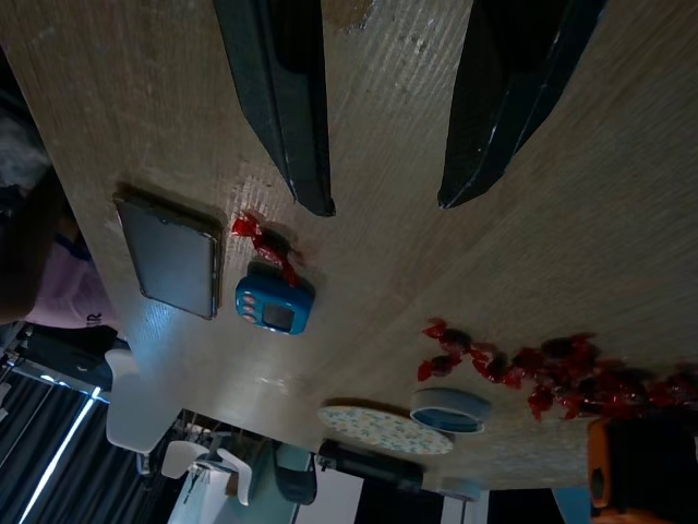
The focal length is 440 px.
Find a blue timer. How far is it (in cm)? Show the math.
Position in the image: (267, 302)
Opposite edges: (236, 291), (308, 315)
Span in pixels = √((308 - 236)² + (315 - 291)²) = 76 px
Real span ≈ 5.7 cm
Distance = focal length · real span / span in pixels = 440 · 5.7 / 76 = 33.0 cm
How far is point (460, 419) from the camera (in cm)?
47.3
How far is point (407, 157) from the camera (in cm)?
19.9
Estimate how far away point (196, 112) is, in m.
0.211
